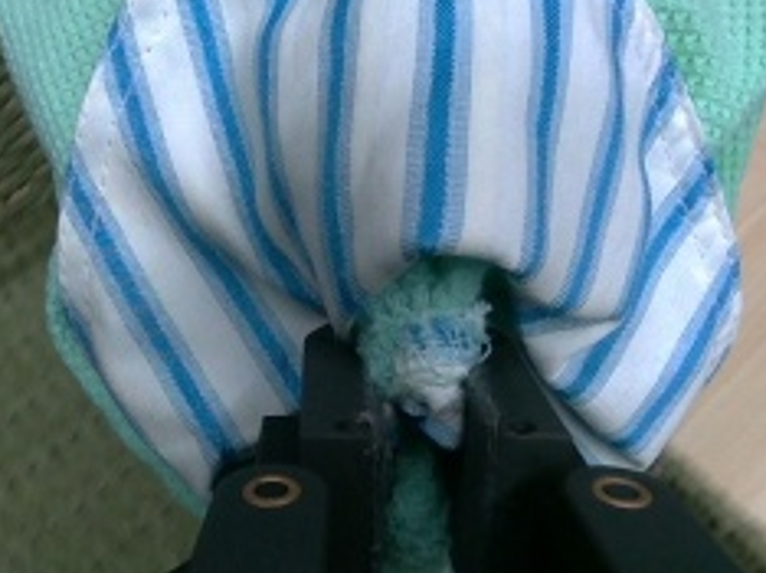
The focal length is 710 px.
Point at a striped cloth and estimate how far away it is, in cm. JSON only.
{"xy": [378, 106], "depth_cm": 8.0}
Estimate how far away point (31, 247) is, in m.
0.34
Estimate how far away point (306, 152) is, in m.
0.09
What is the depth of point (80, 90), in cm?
10.9
